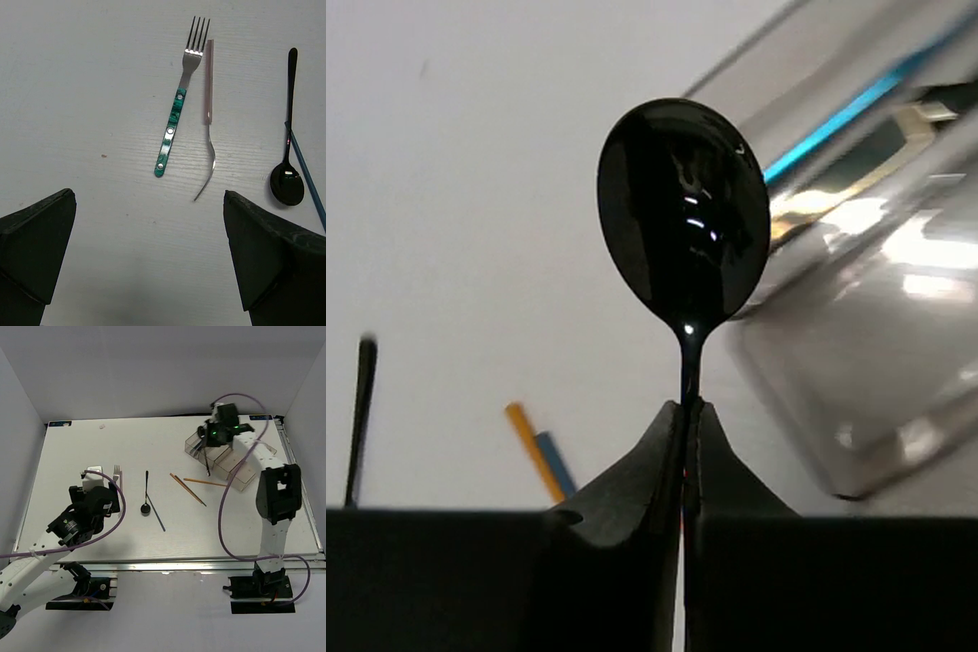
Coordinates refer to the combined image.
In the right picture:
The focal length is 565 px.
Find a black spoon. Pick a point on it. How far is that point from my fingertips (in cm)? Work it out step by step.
Where the fingertips would meet: at (690, 416), depth ≈ 14.9 cm
Black spoon: at (684, 216), depth ≈ 12.2 cm
Ahead = object depth − fingertip depth = 12.2 − 14.9 = -2.7 cm
Right of the fingertips ≈ 0.0 cm
Down from the fingertips ≈ -4.6 cm
Straight-line distance = √(ahead² + right² + down²) = √((-2.7)² + 0.0² + (-4.6)²) = 5.3 cm
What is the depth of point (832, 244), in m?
0.251
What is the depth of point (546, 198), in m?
0.282
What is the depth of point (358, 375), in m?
0.322
